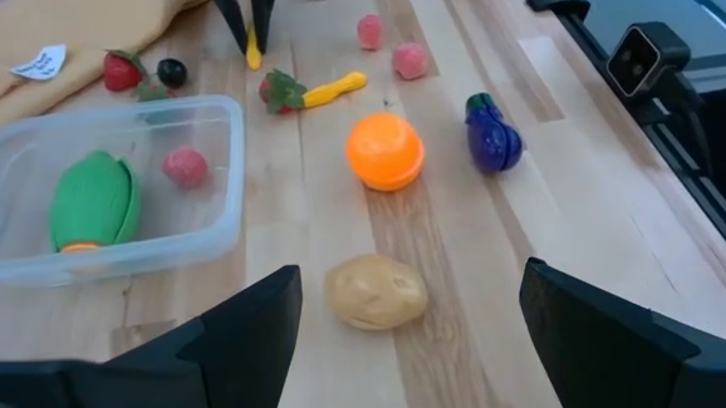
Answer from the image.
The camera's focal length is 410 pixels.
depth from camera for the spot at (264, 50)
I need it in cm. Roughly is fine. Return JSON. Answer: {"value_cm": 40}
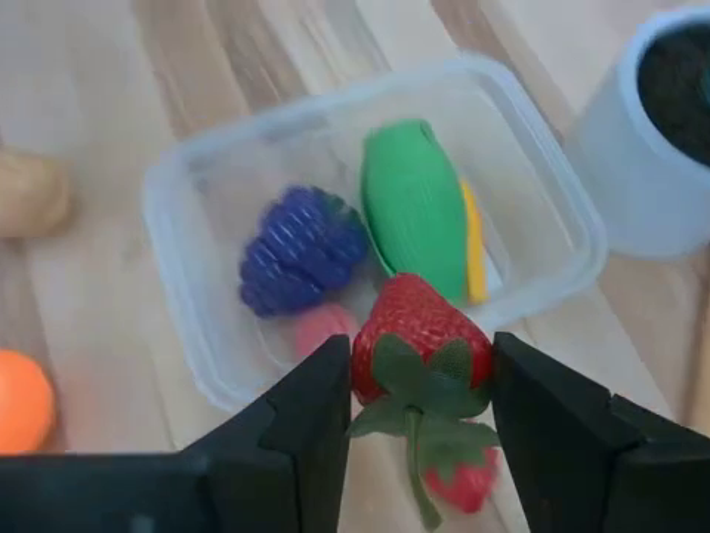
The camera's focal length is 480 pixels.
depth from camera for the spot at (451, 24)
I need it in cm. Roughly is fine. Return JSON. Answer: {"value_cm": 30}
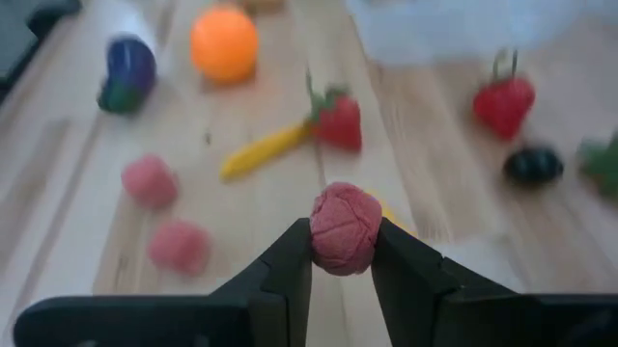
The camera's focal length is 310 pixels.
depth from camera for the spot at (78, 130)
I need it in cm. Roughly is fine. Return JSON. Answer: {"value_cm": 25}
